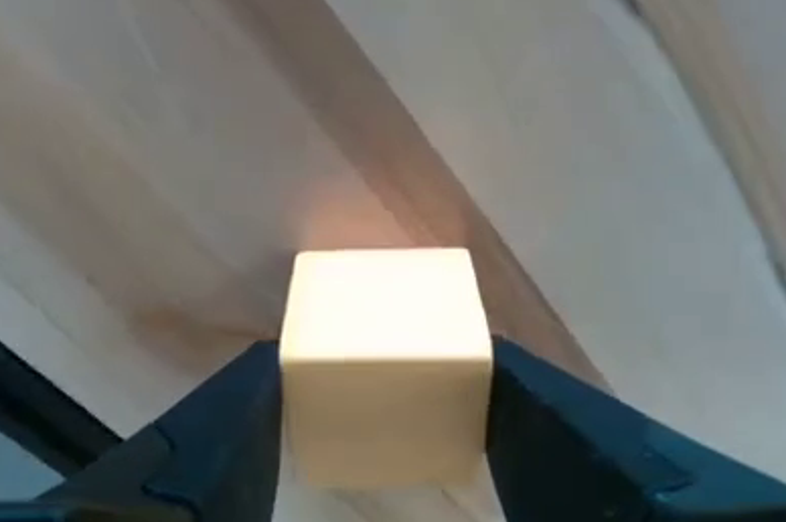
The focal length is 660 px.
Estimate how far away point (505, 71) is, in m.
0.10
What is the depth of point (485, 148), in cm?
11.2
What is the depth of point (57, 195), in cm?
12.2
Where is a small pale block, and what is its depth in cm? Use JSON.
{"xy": [385, 340], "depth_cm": 9.4}
